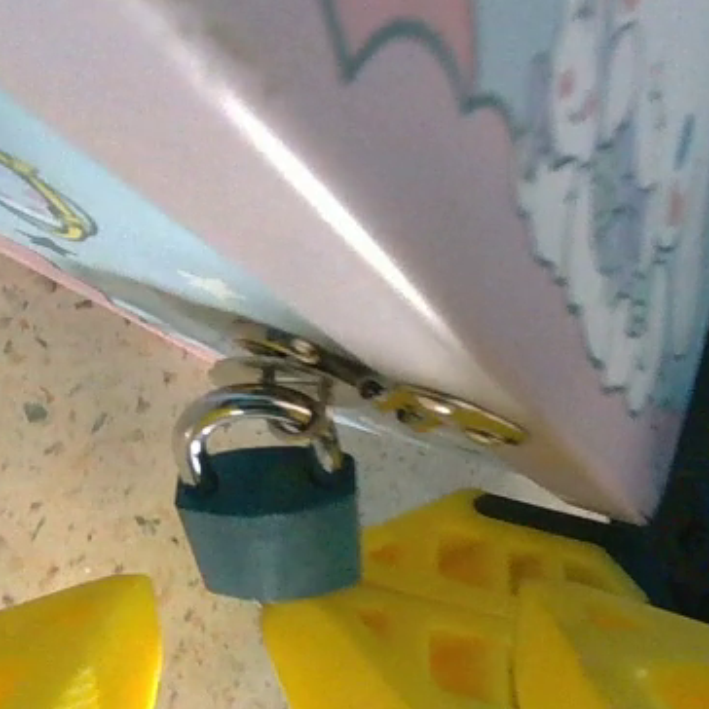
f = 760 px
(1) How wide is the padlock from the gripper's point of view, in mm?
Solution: Best guess: 23mm.
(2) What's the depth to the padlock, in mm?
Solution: 94mm, roughly.
